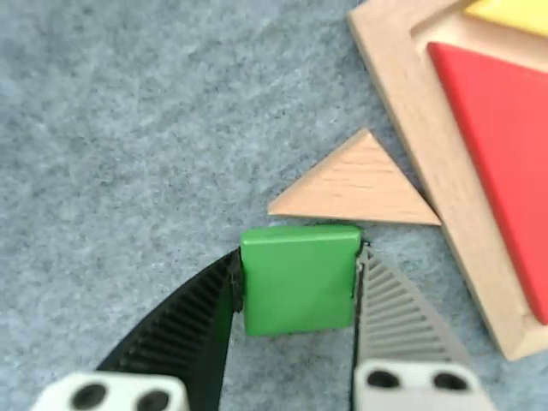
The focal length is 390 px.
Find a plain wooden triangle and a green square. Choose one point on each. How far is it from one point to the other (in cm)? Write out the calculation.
Plain wooden triangle: at (354, 184), depth ~ 10.2 cm
Green square: at (300, 279), depth ~ 11.7 cm
Gap across the image ~ 3.1 cm
Depth gap = 11.7 - 10.2 = 1.5 cm
Straight-line distance = sqrt(gap across the image**2 + depth gap**2) = sqrt(3.1**2 + 1.5**2) = 3.4 cm
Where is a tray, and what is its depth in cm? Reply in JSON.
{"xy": [411, 111], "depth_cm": 9.4}
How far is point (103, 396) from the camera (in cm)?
7.1
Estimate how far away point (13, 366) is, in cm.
14.4
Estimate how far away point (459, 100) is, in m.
0.093
